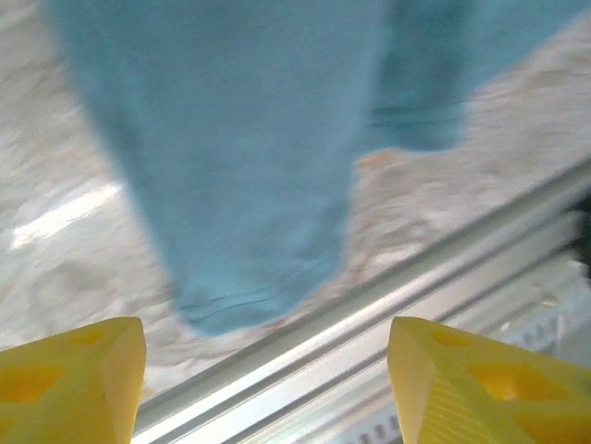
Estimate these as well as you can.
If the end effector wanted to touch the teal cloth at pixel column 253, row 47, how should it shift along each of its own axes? Left 0.00 m, then up 0.05 m, then forward 0.09 m.
